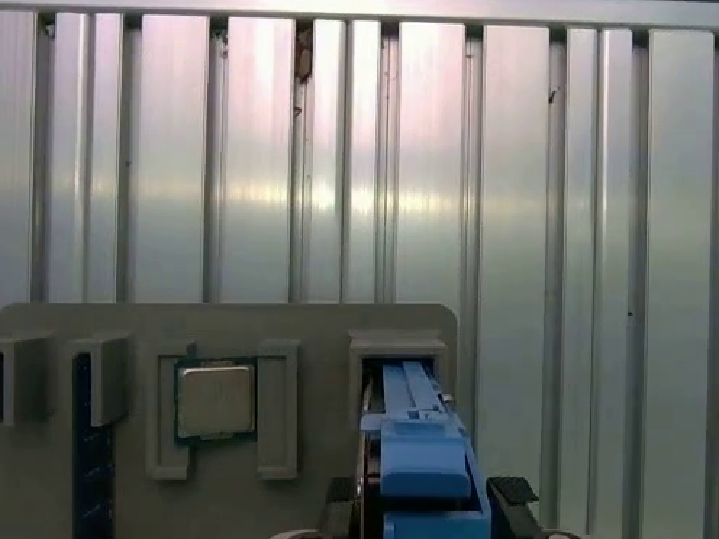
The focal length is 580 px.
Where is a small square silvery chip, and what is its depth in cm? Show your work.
Location: (215, 394)
Edge pixels: (176, 402), (254, 402)
Span in the image = 254 - 176 = 78 px
Actual span ≈ 3.3 cm
Distance = focal length * actual span / span in the image = 580 * 3.3 / 78 = 24.5 cm
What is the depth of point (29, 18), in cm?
26.5
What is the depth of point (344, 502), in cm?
13.5
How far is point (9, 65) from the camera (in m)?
0.27
